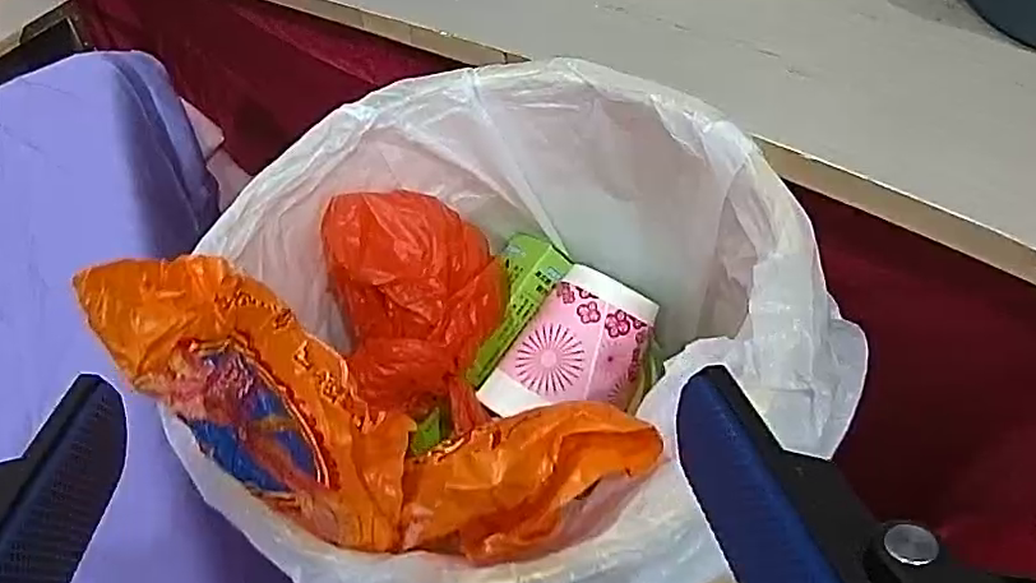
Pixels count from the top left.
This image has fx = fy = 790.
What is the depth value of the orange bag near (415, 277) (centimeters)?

I'd say 36 cm.

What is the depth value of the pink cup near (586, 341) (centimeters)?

I'd say 36 cm.

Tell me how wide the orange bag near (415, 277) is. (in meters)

Approximately 0.08 m.

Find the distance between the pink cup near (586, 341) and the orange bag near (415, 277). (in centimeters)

About 9 cm.

